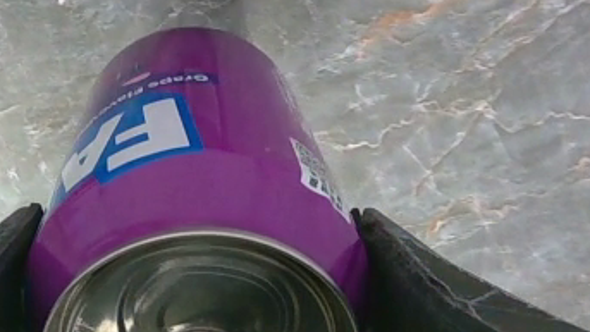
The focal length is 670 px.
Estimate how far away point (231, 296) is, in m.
0.109
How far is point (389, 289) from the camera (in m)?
0.116
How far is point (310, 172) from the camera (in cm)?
12.2
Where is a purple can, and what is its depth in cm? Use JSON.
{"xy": [196, 270], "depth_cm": 10.7}
